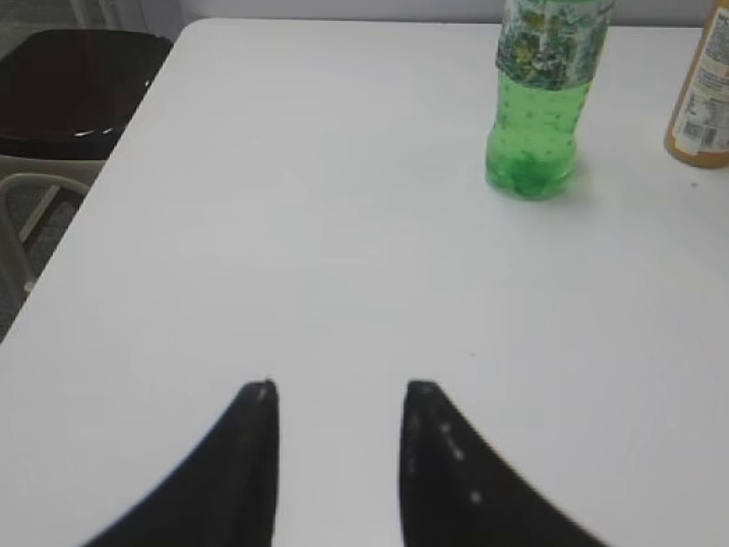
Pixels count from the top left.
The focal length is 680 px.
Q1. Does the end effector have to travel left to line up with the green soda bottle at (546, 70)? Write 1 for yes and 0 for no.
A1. 0

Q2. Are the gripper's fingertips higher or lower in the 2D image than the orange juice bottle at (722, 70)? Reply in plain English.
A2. In the 2D image, the gripper's fingertips appear lower than the orange juice bottle at (722, 70).

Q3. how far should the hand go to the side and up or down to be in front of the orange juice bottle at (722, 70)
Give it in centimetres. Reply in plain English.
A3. Just 24.8 cm to the right and 2.7 cm up.

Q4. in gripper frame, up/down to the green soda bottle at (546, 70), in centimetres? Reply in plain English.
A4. Should be 3.1 cm up.

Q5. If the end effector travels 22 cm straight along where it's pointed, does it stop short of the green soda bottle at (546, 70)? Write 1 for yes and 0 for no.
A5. 1

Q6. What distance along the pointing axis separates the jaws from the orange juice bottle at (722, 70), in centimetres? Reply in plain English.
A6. It's 35.0 cm.

